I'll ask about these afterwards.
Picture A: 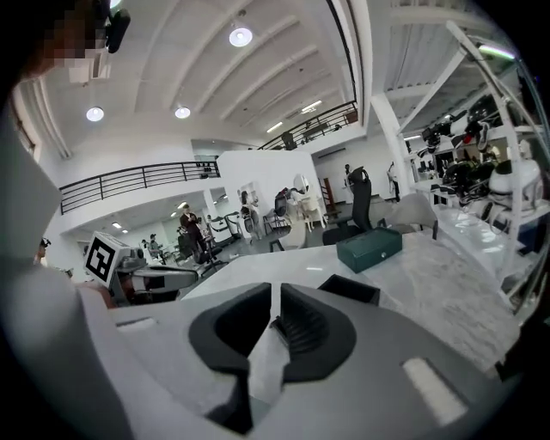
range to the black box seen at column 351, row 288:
0.27m
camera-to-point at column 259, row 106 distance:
5.52m
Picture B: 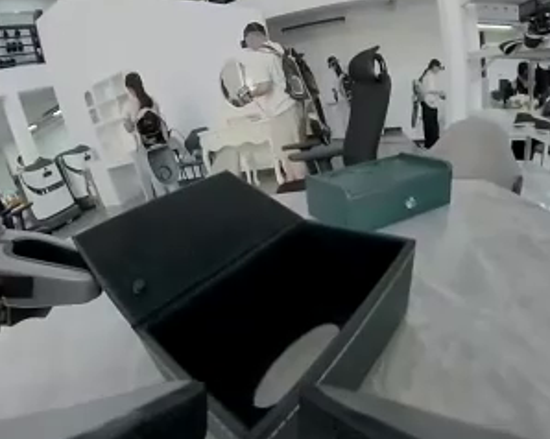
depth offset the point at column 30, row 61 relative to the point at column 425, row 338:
3.55m
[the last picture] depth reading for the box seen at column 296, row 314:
0.30m
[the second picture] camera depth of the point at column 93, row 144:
4.06m
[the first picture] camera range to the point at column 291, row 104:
5.84m
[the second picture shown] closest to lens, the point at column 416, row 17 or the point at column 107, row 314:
the point at column 107, row 314
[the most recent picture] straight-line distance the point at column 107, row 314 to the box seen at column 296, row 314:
0.27m
